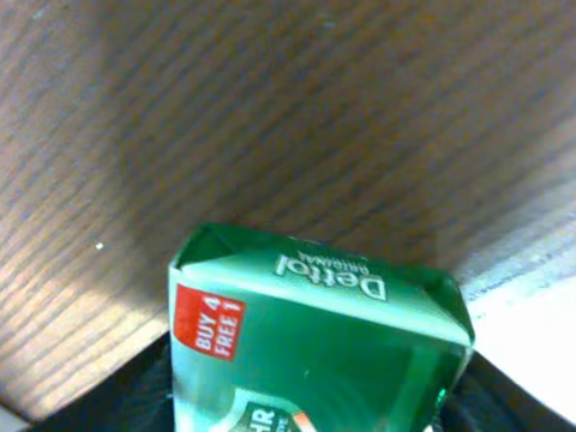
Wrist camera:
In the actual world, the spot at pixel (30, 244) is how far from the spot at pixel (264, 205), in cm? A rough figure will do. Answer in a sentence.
From the spot at pixel (30, 244) to the spot at pixel (264, 205) it is 6 cm.
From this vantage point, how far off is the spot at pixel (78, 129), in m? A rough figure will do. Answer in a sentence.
In this image, the depth of the spot at pixel (78, 129) is roughly 0.09 m.
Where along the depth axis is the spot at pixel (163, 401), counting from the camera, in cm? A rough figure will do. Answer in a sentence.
The spot at pixel (163, 401) sits 7 cm from the camera.
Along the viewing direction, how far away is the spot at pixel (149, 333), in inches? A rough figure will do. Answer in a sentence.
The camera sees the spot at pixel (149, 333) at a depth of 4 in.
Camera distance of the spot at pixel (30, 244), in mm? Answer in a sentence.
The spot at pixel (30, 244) appears at a camera distance of 103 mm.
